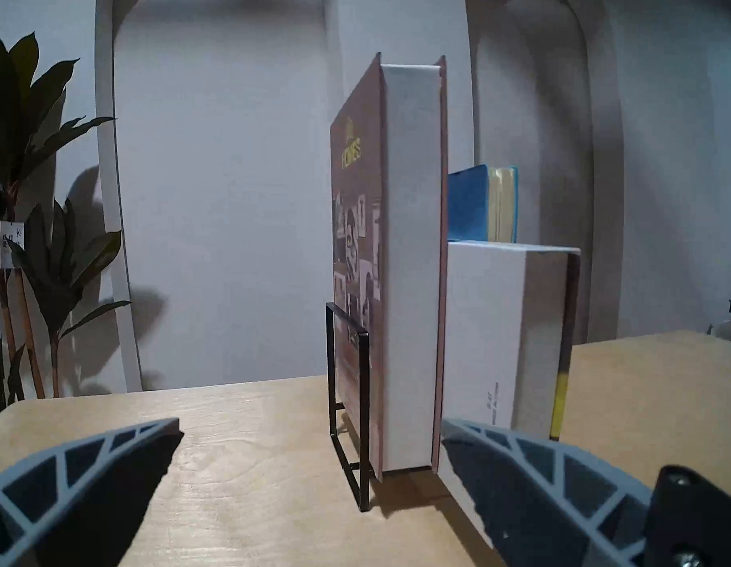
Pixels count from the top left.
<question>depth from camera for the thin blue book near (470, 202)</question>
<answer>The camera is 0.275 metres from the thin blue book near (470, 202).</answer>
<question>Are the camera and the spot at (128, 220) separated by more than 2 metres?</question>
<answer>No</answer>
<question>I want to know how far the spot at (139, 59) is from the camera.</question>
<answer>Roughly 1.269 metres from the viewpoint.</answer>
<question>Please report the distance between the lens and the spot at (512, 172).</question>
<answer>Estimated at 0.264 metres.</answer>
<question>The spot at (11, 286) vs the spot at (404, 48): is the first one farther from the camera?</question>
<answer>No</answer>
